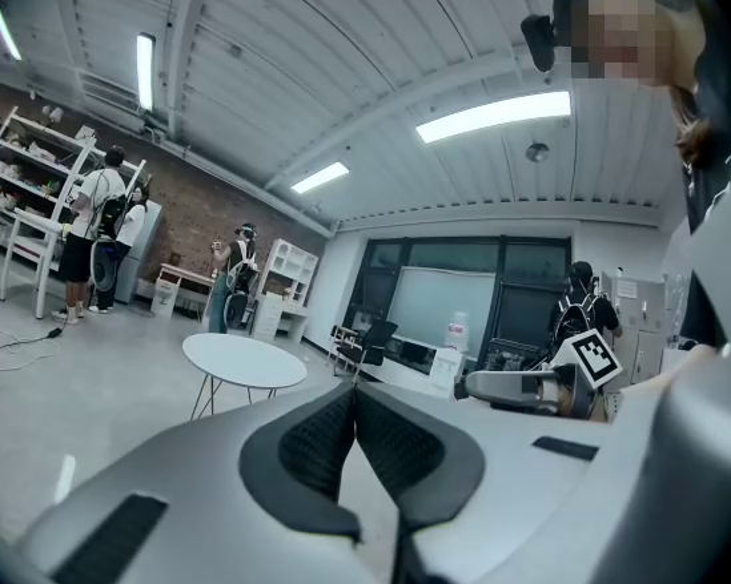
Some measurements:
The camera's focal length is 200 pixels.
<question>How far is pixel 366,245 from where the picture was taken? A rough figure will do.</question>
<answer>15 ft.</answer>
<question>I need to know: is pixel 507,401 nearer the camera than pixel 184,180 is? Answer yes or no.</question>
<answer>Yes.</answer>
<question>Pixel 290,347 — depth? A rough figure will do.</question>
<answer>11 ft.</answer>
